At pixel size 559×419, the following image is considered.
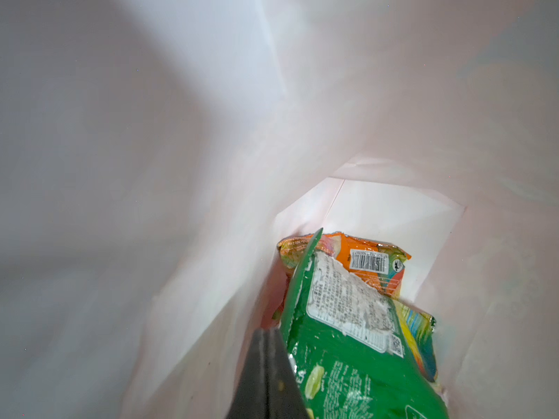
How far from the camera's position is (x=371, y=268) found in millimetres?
243

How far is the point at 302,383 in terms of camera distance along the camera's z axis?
0.171m

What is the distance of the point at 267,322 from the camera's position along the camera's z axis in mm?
237

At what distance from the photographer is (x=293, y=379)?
0.229ft

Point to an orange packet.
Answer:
[365, 254]

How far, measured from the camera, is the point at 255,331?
0.090 metres

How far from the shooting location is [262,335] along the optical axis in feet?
0.287

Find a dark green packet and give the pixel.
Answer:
(348, 345)

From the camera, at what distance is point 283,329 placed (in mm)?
190
